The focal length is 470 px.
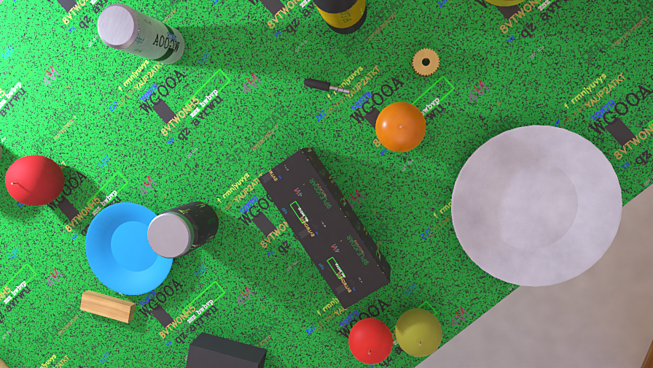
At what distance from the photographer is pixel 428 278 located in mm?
674

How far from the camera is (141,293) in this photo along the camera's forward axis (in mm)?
716

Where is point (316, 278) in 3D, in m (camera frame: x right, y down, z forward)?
(-0.014, 0.139, 0.697)

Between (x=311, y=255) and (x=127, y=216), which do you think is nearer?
(x=311, y=255)

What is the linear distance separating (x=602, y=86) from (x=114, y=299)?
76.5cm

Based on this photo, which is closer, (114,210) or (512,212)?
(512,212)

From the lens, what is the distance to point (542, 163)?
63.2 centimetres

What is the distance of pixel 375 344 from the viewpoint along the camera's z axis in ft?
2.090

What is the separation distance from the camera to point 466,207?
2.106 feet

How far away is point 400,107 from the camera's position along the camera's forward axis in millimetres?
603

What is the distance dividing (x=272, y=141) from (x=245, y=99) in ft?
0.234

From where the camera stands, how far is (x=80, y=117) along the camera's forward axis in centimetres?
72.2

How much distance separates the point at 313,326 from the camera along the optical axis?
705 millimetres

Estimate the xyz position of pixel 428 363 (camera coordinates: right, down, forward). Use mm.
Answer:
(354, 621, 1636)

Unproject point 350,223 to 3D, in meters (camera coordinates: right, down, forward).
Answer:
(0.030, 0.051, 0.604)

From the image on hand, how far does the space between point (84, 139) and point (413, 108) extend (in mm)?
496

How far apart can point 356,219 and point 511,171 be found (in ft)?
0.720

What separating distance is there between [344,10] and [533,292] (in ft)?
4.401

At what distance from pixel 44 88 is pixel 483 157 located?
658mm

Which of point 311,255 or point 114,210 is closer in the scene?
point 311,255

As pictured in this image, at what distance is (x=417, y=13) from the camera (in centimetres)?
63.8
